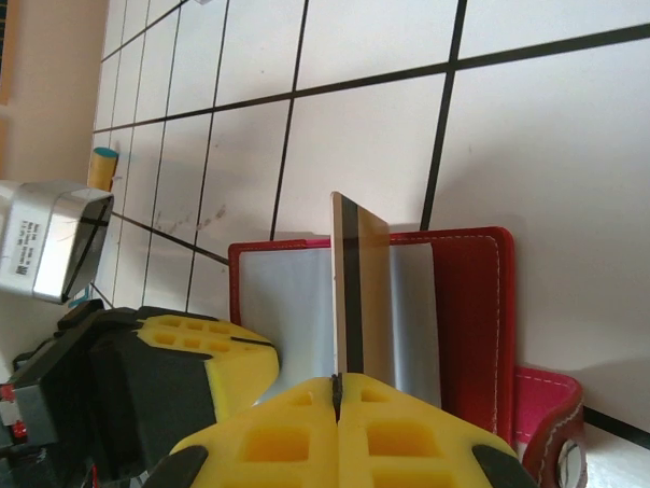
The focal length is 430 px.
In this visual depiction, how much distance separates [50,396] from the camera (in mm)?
145

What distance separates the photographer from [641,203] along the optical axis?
4.10 inches

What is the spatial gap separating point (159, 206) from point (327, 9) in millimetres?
235

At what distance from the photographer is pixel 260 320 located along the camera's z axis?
0.712 ft

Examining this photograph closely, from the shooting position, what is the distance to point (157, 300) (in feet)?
1.187

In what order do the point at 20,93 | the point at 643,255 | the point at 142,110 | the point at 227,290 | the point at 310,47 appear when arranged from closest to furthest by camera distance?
the point at 643,255
the point at 310,47
the point at 227,290
the point at 142,110
the point at 20,93

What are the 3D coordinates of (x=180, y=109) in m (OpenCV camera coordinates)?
(-0.120, -0.112, 0.352)

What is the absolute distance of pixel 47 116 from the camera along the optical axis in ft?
2.044

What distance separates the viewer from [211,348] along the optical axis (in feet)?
0.632

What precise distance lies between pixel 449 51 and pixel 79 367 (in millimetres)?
185

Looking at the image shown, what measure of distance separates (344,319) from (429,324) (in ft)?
0.170

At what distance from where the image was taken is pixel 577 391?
10.8 centimetres

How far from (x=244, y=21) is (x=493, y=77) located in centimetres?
19.6

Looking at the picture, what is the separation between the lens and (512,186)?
0.427 ft

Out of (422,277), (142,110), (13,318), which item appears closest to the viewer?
(422,277)

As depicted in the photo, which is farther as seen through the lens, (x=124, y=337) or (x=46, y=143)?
(x=46, y=143)

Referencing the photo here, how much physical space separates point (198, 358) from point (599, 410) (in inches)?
5.47

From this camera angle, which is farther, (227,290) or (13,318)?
(227,290)

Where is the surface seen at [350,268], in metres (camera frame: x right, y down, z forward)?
(0.007, 0.006, 0.112)

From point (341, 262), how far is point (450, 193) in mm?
61

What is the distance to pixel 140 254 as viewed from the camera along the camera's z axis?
15.96 inches

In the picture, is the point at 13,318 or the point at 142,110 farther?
the point at 142,110

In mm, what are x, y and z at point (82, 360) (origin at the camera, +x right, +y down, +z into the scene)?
(-97, 47, 170)
